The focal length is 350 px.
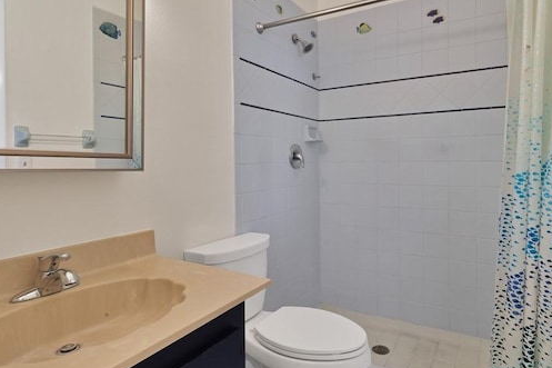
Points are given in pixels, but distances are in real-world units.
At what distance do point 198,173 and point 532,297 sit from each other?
1473mm

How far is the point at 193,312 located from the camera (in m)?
0.82

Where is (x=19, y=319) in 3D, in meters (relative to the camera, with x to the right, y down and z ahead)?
(-0.61, 0.32, 0.89)

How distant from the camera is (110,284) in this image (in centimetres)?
106

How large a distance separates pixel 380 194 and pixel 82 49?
1917 millimetres

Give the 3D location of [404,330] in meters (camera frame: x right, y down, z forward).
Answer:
(0.85, 0.96, 2.29)

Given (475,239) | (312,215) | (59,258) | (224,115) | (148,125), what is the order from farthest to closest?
1. (312,215)
2. (475,239)
3. (224,115)
4. (148,125)
5. (59,258)

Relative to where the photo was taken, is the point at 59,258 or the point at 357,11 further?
the point at 357,11

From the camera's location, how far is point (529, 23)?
54.6 inches

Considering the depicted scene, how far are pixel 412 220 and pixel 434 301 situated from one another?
539mm

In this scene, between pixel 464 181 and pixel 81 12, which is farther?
pixel 464 181

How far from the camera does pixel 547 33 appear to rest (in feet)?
4.46

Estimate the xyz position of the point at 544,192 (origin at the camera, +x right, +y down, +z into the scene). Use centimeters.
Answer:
(107, 3, 133)

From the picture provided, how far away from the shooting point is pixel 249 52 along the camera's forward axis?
1.86 metres

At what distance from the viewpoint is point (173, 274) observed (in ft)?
3.67

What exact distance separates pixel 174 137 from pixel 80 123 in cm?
37

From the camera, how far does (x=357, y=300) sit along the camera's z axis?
2.55 metres

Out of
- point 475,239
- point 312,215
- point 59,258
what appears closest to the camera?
point 59,258

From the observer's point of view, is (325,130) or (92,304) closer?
(92,304)

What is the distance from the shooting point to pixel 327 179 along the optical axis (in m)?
2.61

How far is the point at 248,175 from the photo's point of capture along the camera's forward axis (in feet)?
6.15

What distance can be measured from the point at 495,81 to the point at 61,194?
2229 mm

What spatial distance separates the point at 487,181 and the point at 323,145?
1.11 meters
